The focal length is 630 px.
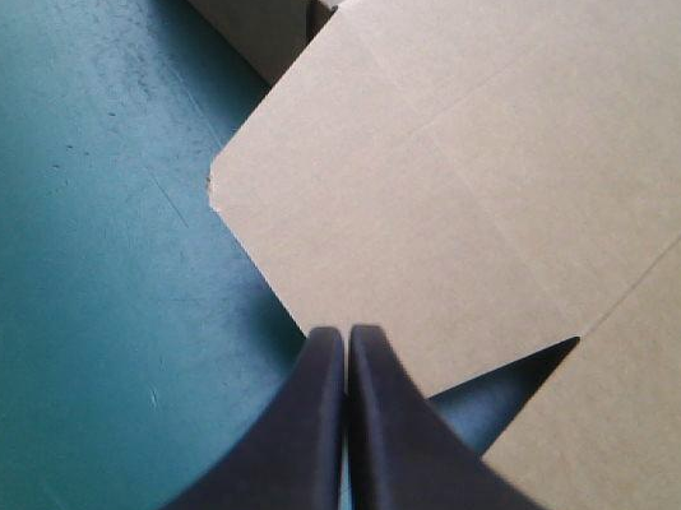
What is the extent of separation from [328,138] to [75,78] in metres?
0.18

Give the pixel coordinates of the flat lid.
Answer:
[518,174]

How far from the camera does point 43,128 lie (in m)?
0.34

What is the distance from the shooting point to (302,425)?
0.08m

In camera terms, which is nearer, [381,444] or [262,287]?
[381,444]

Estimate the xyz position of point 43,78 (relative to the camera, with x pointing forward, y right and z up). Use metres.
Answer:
(0.355, -0.168, 0.100)

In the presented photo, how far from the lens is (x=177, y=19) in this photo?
38.0 cm

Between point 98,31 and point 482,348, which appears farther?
point 98,31

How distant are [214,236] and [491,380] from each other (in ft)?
0.51

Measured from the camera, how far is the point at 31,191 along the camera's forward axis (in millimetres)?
328

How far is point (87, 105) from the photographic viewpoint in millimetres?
351

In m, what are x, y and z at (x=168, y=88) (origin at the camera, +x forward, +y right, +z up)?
(0.359, -0.099, 0.096)

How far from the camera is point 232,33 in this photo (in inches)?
14.40

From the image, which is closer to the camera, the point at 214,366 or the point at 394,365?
the point at 394,365

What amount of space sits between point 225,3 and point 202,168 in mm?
97

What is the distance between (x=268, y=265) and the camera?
24.4 cm

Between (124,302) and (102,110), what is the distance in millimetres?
116

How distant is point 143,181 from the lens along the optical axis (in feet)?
1.10
